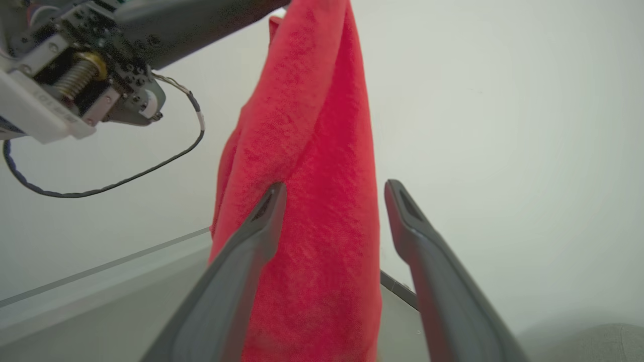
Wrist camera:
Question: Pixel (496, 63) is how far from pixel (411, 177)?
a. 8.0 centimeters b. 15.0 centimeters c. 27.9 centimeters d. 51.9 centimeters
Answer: c

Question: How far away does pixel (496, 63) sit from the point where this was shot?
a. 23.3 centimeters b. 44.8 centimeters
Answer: b

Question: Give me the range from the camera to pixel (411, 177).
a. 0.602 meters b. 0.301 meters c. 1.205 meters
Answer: a

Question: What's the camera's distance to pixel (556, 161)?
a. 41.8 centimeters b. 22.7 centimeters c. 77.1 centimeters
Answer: a

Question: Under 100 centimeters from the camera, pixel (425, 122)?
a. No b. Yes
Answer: b

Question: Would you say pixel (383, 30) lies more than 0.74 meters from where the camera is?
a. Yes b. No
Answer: b

